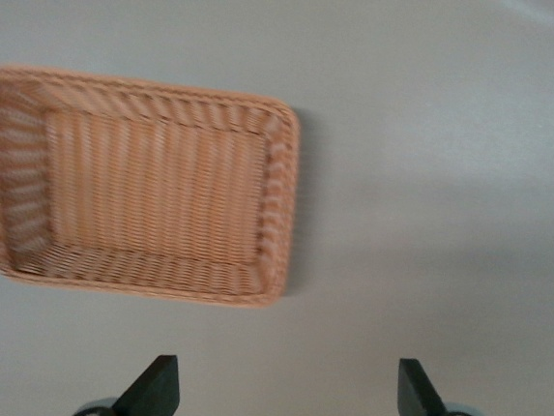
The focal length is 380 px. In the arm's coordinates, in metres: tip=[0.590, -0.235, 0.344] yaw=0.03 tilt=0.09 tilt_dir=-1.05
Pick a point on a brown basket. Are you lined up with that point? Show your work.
Brown basket: pixel (142, 188)
Where the gripper would land: (293, 239)
Offset right in the image ≈ -0.192 m
Offset up in the image ≈ 0.073 m
Image right, in the arm's axes = (cos(yaw), sin(yaw)) = (cos(0.03), sin(0.03)) = (1.000, 0.030)
Image up, in the arm's axes = (-sin(yaw), cos(yaw)) = (-0.030, 1.000)
Move = offset right · image right + offset up · image up = -0.192 · (1.000, 0.030) + 0.073 · (-0.030, 1.000) = (-0.194, 0.067) m
Goal = tip + move = (0.590, -0.235) + (-0.194, 0.067) = (0.396, -0.168) m
Length of the move = √((-0.194)² + 0.067²) = 0.205 m
Lined up (within 0.02 m)? 0.205 ≥ 0.02, so no
